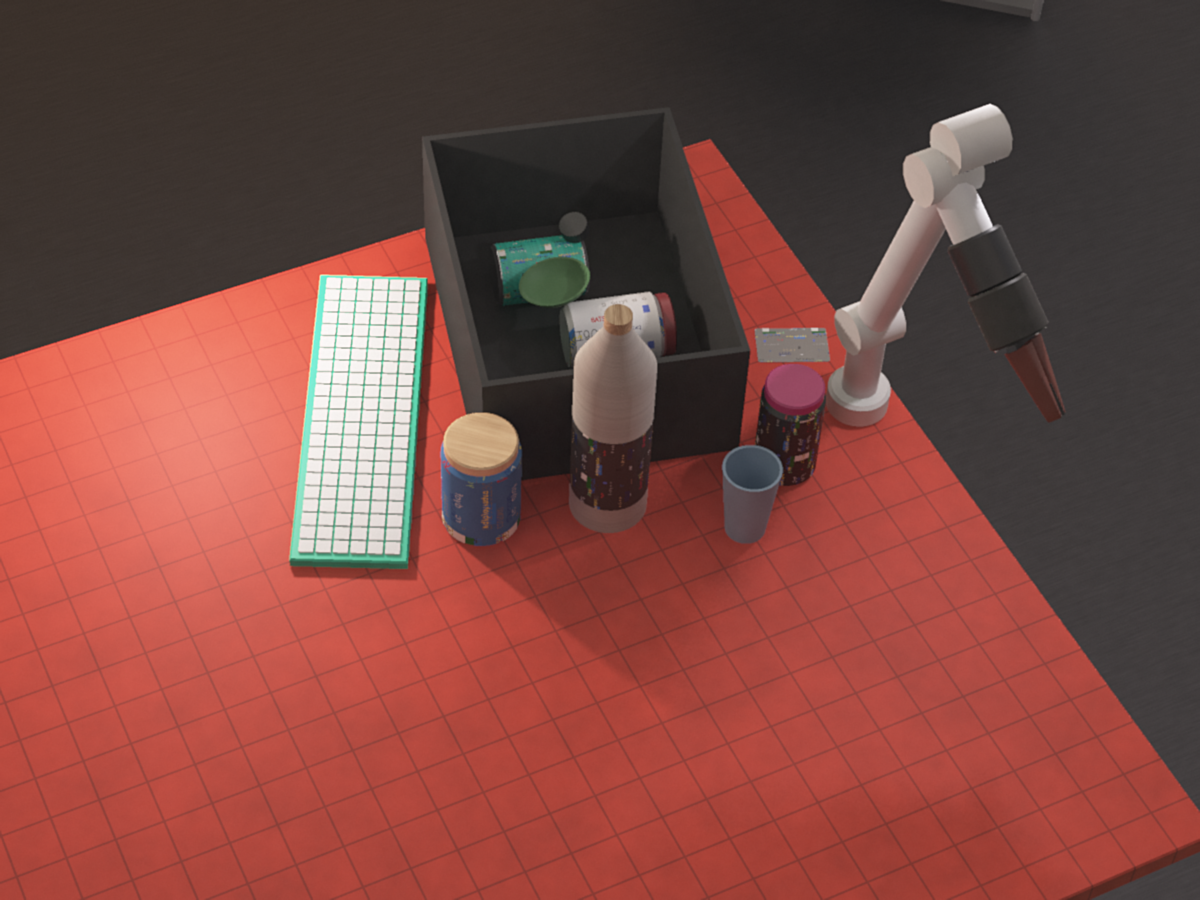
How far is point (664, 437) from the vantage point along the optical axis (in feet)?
9.342

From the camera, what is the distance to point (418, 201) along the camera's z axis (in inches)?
163.60

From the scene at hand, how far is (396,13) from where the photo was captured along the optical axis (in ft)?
14.623

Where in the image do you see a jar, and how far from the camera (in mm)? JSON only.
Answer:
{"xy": [481, 479], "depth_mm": 2698}

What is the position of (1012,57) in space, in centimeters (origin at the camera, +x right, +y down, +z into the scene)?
(72.9, -69.4, 443.7)

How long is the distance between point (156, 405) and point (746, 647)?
748mm

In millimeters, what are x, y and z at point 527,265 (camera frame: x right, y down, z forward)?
(-86, -218, 2972)

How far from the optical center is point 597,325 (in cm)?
290.4

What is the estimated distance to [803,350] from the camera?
2.995 m

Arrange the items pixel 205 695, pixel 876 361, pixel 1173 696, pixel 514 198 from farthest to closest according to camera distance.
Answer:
pixel 1173 696 > pixel 514 198 > pixel 876 361 > pixel 205 695

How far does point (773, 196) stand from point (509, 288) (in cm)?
130.1

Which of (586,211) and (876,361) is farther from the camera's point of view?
(586,211)

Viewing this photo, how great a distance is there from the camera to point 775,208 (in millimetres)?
4173

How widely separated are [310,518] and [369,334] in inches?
11.24

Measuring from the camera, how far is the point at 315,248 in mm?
4078

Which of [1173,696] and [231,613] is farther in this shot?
[1173,696]

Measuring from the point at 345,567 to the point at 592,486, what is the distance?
0.939ft

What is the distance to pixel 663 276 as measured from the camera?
3.062 metres
